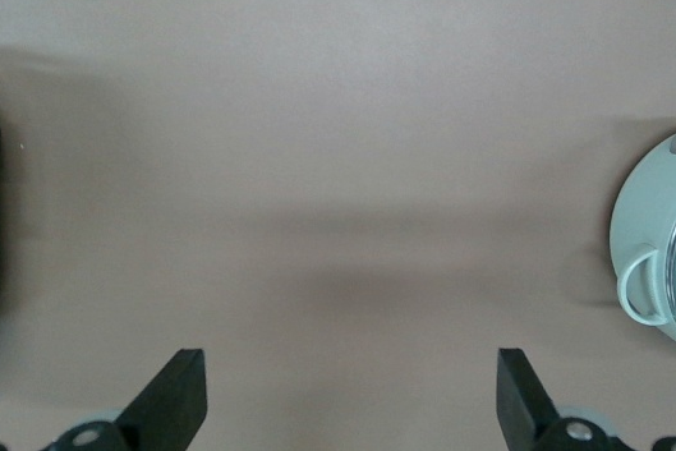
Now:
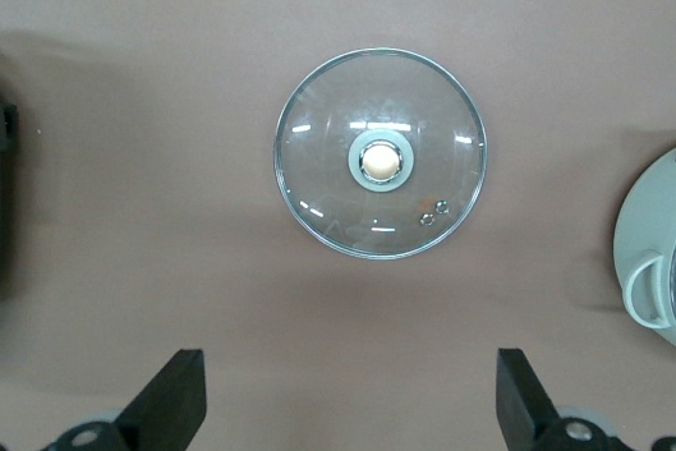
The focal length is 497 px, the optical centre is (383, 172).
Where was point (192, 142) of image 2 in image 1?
[175, 150]
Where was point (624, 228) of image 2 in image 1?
[619, 220]
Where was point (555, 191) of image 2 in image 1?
[547, 185]
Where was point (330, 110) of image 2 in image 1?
[313, 110]
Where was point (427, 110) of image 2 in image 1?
[410, 106]
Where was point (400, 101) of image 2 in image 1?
[383, 98]
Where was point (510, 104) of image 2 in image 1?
[497, 97]
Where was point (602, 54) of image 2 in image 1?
[591, 41]
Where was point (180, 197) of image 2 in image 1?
[166, 206]
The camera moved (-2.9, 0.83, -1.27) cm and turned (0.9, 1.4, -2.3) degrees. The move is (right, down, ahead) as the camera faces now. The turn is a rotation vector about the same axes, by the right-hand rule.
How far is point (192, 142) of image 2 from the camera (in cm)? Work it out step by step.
Same point in image 1: (175, 150)
Lens distortion: small
Corrected for the turn = (175, 150) rotated by (-0.9, -1.4, 2.3) degrees = (162, 149)
Shift in x = 162 - 192 = -30 px
Pixels from centre = 162 - 383 = -221 px
Depth = (focal length · move right - pixels from centre · move ahead) / shift = (497 · (-2.9) - (-221) · (-1.27)) / (-30) = (-1441.3 - 280.67) / (-30) = -1721.97 / (-30) = 57.4 cm
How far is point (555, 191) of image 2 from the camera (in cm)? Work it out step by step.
Same point in image 1: (547, 185)
Lens distortion: small
Corrected for the turn = (547, 185) rotated by (-0.9, -1.4, 2.3) degrees = (533, 199)
Shift in x = 533 - 555 = -22 px
Pixels from centre = 533 - 383 = 150 px
Depth = (focal length · move right - pixels from centre · move ahead) / shift = (497 · (-2.9) - 150 · (-1.27)) / (-22) = (-1441.3 - (-190.5)) / (-22) = -1250.8 / (-22) = 56.9 cm
